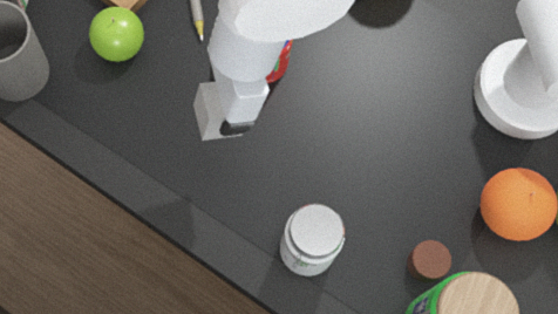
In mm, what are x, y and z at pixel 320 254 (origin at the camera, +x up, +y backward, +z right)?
(-102, -831, 43)

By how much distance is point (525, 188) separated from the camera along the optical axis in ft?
2.94

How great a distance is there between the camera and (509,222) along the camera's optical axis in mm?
898

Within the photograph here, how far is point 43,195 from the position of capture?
5.726ft

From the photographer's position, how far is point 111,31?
93.9cm

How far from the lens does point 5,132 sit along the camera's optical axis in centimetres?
178.5

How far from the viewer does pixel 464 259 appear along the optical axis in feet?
3.09

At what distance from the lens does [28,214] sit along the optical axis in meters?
1.73

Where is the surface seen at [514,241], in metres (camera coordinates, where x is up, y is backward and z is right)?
(-0.100, -0.956, 0.275)

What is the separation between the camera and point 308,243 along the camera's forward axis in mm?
834

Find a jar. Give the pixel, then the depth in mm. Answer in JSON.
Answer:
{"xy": [312, 239], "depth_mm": 836}
